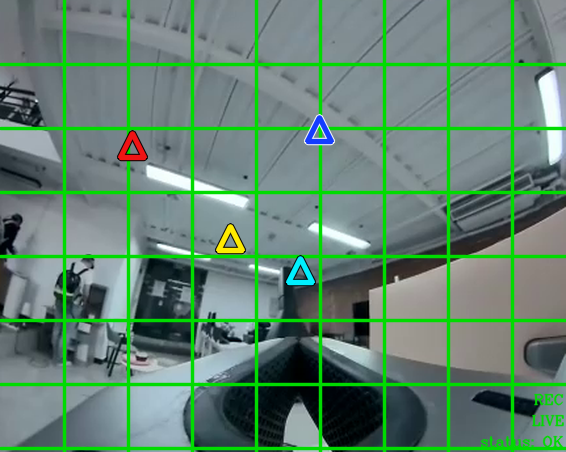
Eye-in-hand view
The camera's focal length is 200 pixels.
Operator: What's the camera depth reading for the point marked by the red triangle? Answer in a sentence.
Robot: That's 2.15 m.
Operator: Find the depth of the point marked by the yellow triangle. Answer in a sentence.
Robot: The camera is 4.39 m from the point marked by the yellow triangle.
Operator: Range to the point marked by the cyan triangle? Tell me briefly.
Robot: 5.26 m or so.
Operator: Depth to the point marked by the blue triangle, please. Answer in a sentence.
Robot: Its depth is about 1.90 m.
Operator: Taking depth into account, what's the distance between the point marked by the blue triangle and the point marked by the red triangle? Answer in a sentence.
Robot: It's about 2.30 m.
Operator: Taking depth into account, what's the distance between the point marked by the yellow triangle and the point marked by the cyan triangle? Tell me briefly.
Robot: roughly 2.07 m
